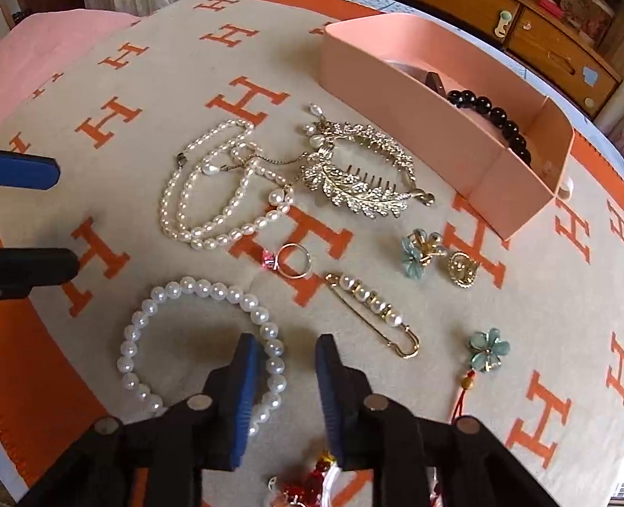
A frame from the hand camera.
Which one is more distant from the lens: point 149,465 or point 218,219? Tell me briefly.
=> That would be point 218,219.
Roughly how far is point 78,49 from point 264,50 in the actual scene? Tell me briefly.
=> Approximately 10.1 inches.
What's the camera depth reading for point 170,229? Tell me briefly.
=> Estimated at 5.6 inches.
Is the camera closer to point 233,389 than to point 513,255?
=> yes
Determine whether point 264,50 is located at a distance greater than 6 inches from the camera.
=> yes
